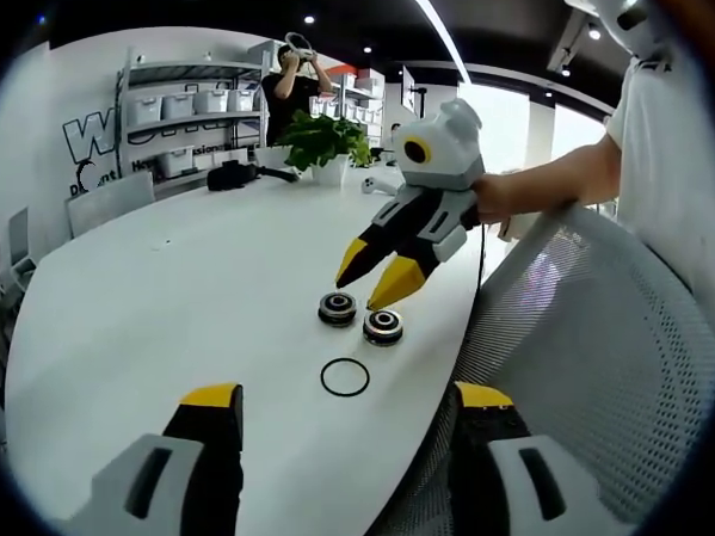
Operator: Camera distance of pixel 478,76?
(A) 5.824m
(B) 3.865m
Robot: (B)
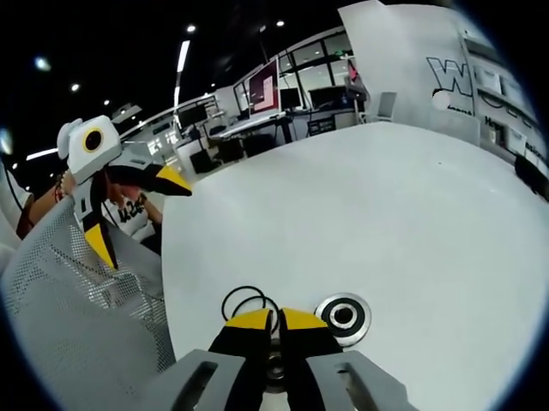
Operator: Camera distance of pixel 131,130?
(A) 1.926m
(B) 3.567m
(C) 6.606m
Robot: (B)
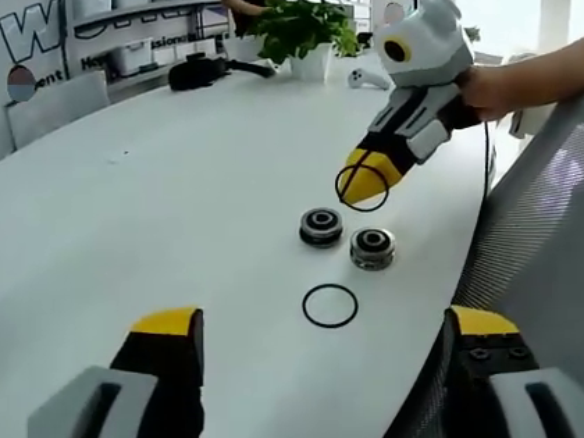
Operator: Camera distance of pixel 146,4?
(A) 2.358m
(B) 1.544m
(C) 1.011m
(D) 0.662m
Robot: (B)
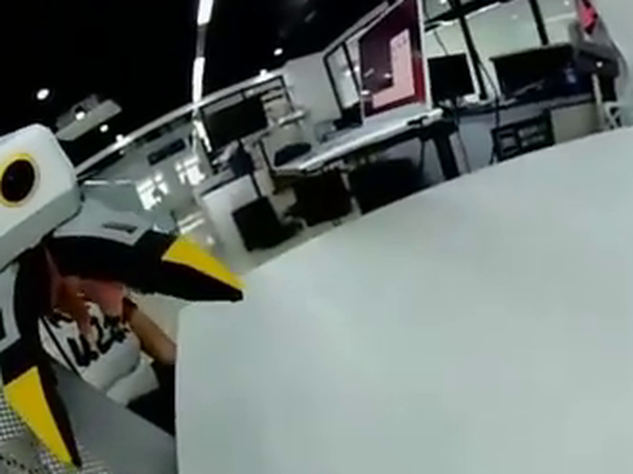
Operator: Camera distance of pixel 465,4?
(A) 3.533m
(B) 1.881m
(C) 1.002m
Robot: (A)
